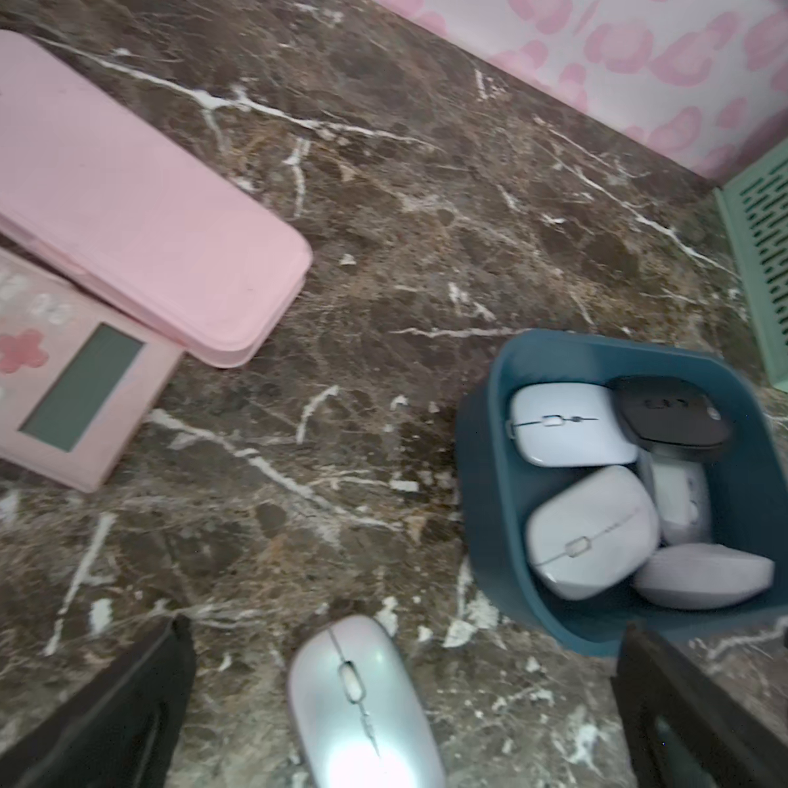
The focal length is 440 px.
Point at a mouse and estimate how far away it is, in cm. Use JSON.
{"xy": [362, 710], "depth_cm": 20.1}
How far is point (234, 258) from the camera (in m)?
0.24
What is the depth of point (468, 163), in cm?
39.8
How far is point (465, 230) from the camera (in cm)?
36.8
